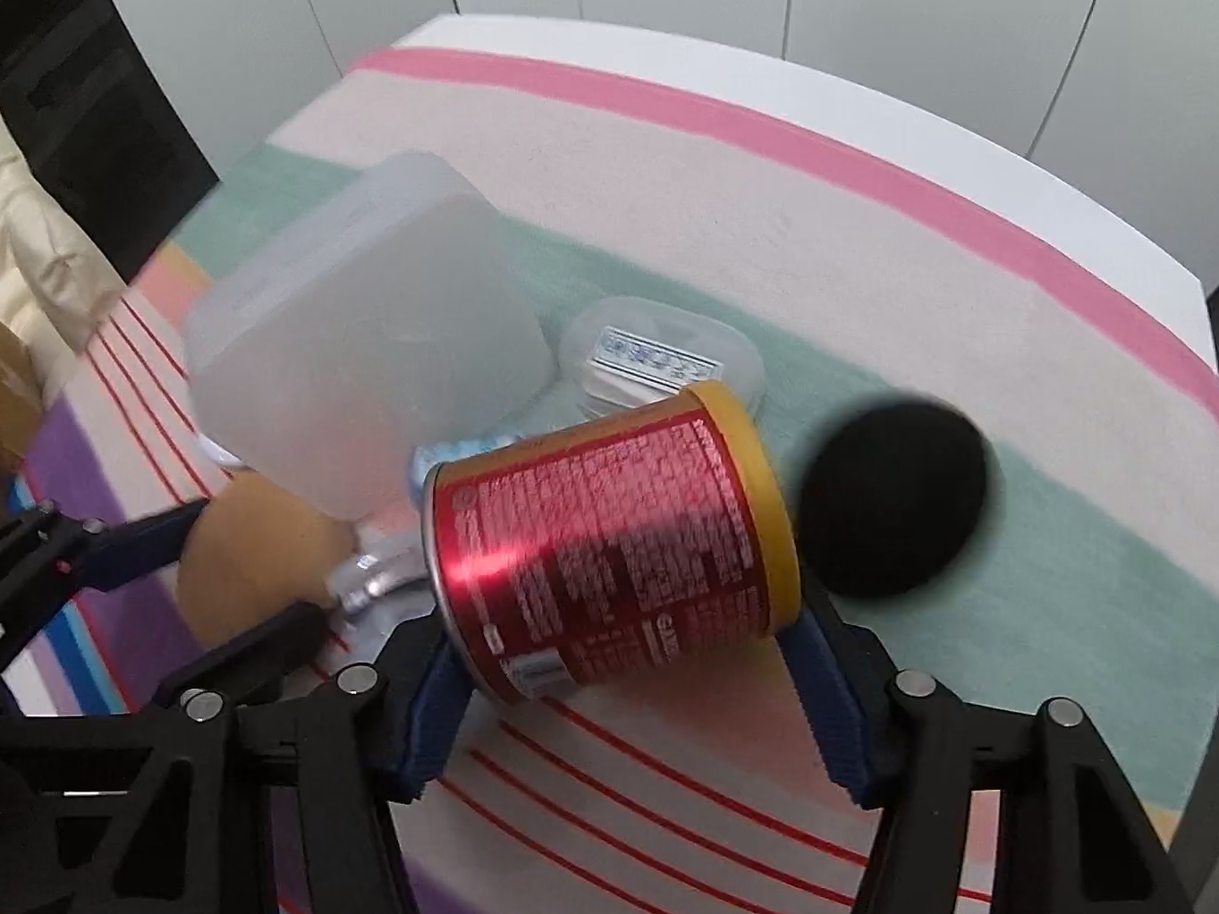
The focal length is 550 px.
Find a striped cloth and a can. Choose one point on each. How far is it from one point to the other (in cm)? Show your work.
Striped cloth: pixel (650, 850), depth: about 10.9 cm
Can: pixel (625, 543), depth: about 9.2 cm
Offset across the image: about 8.7 cm
Depth offset = 10.9 - 9.2 = 1.7 cm
Total distance = sqrt(offset across the image^2 + depth offset^2) = sqrt(8.7^2 + 1.7^2) = 8.9 cm
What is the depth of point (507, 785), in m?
0.118
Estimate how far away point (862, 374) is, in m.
0.161
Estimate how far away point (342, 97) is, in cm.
26.4
